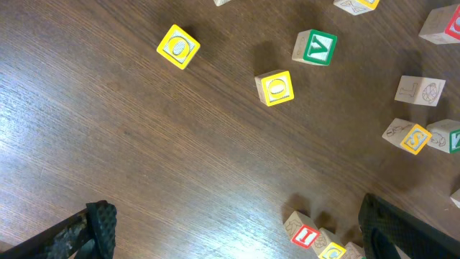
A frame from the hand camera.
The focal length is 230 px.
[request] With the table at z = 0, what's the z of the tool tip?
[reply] 18.5 cm
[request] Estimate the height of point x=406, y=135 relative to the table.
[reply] 3.1 cm
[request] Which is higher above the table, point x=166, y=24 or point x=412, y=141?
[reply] point x=412, y=141
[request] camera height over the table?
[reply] 26.7 cm
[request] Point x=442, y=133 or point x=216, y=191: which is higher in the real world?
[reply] point x=442, y=133
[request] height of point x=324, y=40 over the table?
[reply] 3.0 cm
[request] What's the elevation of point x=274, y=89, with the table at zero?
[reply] 3.0 cm
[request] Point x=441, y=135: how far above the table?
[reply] 2.2 cm
